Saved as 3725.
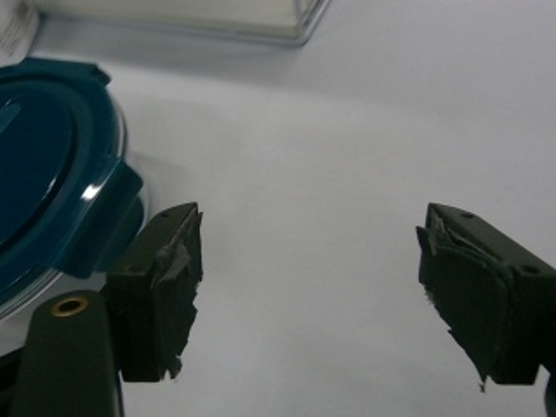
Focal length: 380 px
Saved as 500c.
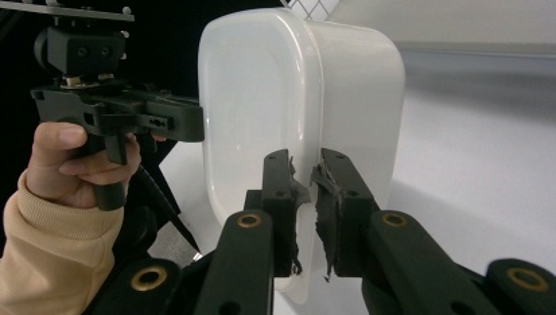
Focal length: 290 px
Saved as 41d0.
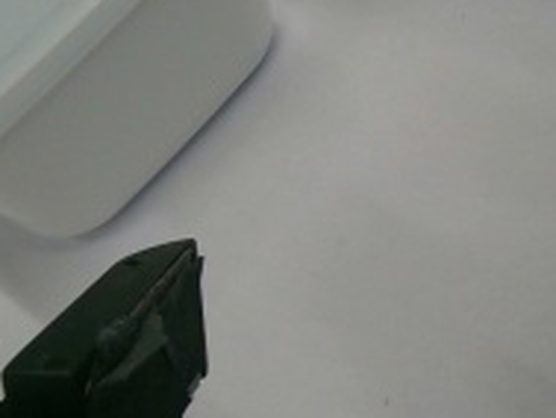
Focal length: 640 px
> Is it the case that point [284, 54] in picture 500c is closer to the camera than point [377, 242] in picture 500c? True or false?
false
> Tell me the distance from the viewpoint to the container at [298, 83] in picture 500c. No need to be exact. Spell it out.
ninety-eight millimetres
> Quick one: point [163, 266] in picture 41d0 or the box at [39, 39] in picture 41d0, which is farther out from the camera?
the box at [39, 39] in picture 41d0
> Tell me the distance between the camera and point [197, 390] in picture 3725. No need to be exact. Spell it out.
one hundred seventy-one millimetres
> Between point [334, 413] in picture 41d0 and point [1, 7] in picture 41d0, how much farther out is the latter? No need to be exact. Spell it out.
thirty-nine millimetres
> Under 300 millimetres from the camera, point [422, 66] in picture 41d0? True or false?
true
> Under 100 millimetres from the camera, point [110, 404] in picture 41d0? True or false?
true
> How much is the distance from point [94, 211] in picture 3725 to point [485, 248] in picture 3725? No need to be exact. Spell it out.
one hundred thirty-seven millimetres
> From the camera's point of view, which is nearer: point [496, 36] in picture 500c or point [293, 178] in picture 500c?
point [293, 178] in picture 500c
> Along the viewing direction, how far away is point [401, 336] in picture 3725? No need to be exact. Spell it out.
one hundred sixty-five millimetres
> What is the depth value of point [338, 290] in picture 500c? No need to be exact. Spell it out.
two hundred seven millimetres
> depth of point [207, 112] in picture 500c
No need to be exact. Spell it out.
one hundred ninety-two millimetres
